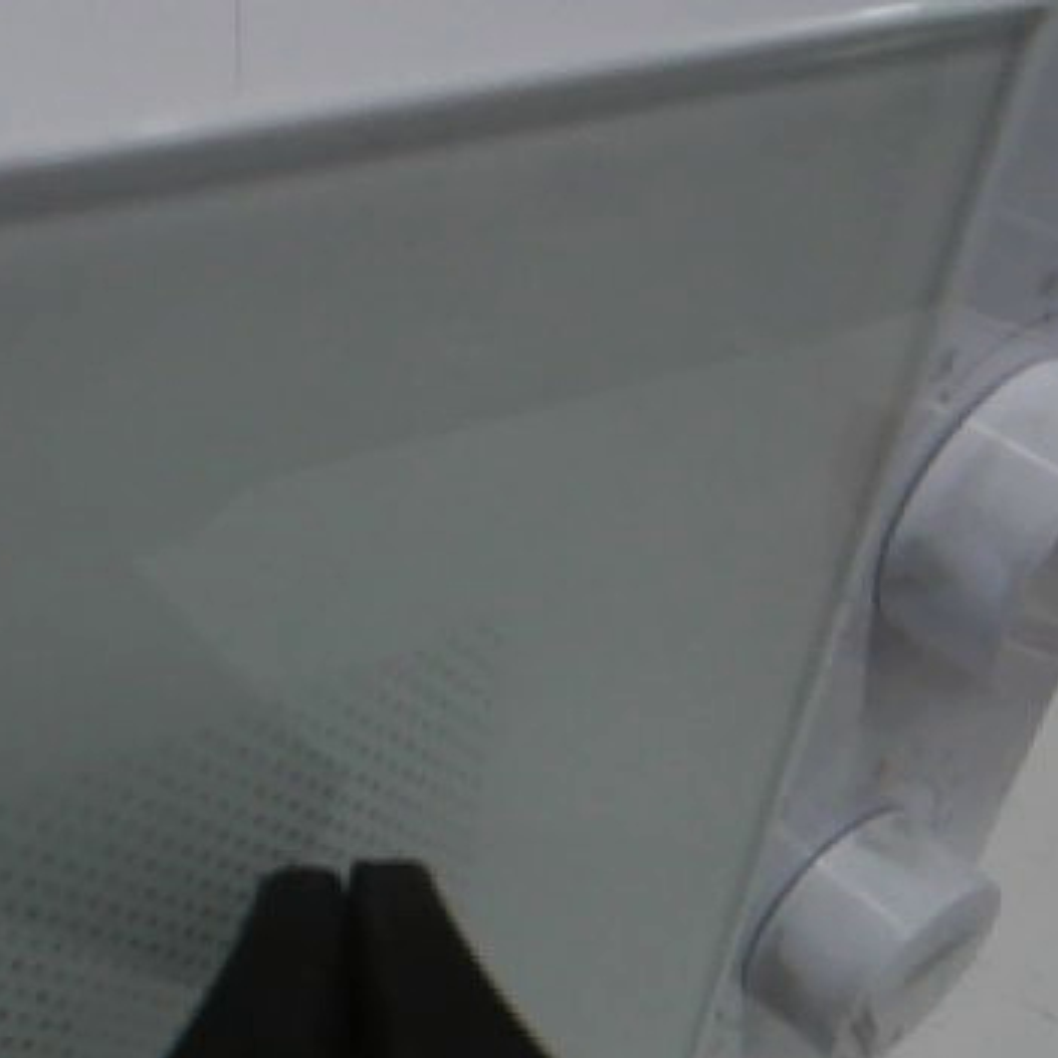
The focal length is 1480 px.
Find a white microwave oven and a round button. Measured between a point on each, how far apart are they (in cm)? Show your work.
White microwave oven: pixel (580, 459), depth ≈ 12.1 cm
Round button: pixel (881, 920), depth ≈ 20.9 cm
Offset across the image ≈ 7.7 cm
Depth offset = 20.9 - 12.1 = 8.8 cm
Straight-line distance = sqrt(offset across the image^2 + depth offset^2) = sqrt(7.7^2 + 8.8^2) = 11.7 cm
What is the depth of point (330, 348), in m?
0.100
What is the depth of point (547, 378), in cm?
11.4
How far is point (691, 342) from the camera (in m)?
0.122
